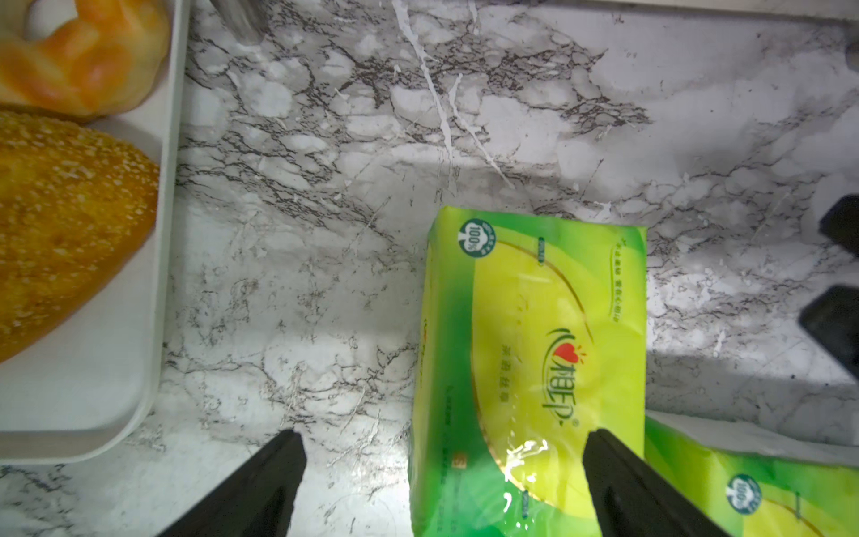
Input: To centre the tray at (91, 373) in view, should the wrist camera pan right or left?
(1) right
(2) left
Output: (2) left
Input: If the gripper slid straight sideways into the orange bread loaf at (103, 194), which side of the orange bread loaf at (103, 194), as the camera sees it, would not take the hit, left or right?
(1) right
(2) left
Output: (2) left
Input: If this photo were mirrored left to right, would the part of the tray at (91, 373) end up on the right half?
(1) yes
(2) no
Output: (1) yes
